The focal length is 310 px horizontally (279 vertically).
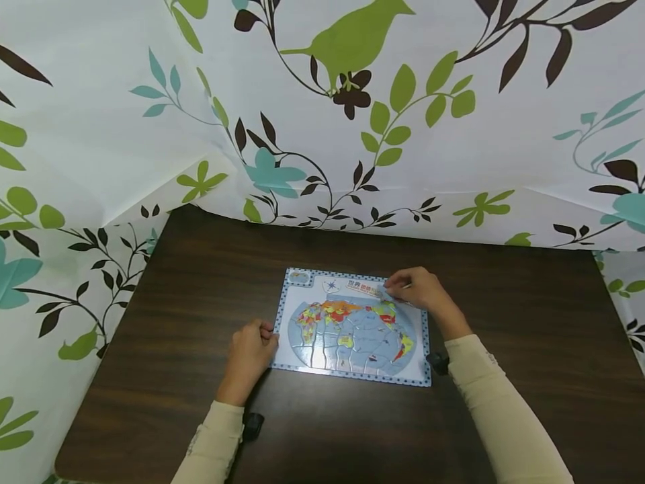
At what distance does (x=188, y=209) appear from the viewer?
75.2cm

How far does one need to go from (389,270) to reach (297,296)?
0.209 meters

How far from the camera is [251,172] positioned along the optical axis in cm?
47.3

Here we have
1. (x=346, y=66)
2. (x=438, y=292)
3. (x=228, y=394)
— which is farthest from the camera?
(x=438, y=292)

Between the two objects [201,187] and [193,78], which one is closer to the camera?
[193,78]

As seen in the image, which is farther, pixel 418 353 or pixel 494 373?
pixel 418 353

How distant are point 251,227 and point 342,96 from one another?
0.466 meters

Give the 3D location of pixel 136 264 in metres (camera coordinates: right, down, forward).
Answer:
(-0.385, 0.052, 0.633)

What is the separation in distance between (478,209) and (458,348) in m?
0.285

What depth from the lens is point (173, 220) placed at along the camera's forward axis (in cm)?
74.1

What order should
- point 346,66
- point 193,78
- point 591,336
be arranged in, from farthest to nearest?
point 591,336
point 193,78
point 346,66

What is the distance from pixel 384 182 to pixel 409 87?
0.585 feet

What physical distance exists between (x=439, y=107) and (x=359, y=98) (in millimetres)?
91

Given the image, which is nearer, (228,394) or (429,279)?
(228,394)

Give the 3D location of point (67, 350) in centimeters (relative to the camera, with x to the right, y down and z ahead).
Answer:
(-40.1, 18.8, 48.0)

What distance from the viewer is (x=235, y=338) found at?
1.677ft

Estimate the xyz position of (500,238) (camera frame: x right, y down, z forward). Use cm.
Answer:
(37.3, -0.9, 65.0)

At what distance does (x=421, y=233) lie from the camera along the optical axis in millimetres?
658

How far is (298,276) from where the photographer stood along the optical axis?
26.02 inches

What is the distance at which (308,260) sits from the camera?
0.688 meters

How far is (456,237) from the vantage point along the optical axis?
2.207ft

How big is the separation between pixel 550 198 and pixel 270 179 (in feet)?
1.527

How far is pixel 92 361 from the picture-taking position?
0.537 meters
